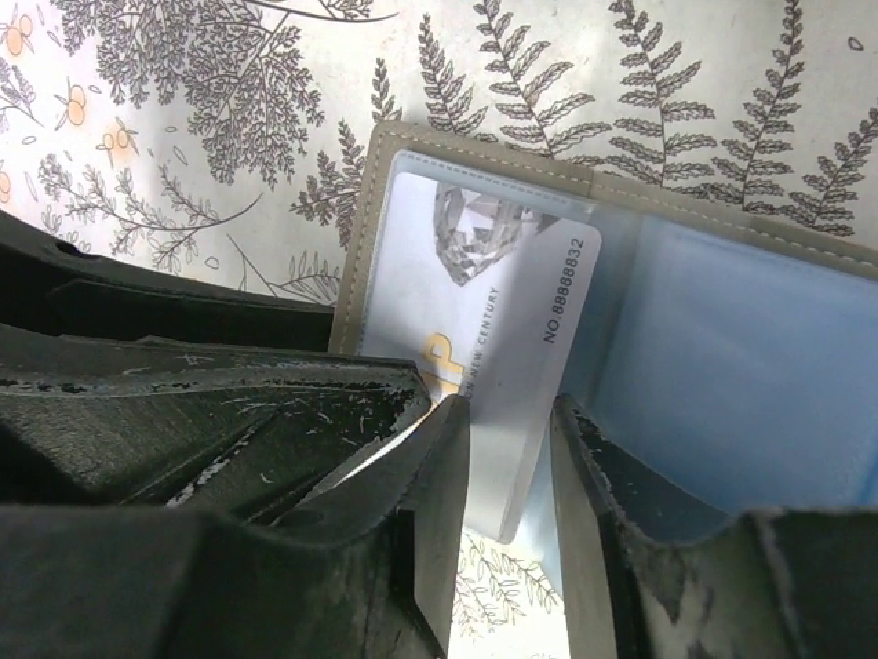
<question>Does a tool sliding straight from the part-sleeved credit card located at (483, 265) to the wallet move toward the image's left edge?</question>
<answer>No.</answer>
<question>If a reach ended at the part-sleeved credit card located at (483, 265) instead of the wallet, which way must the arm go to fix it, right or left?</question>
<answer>Right.</answer>
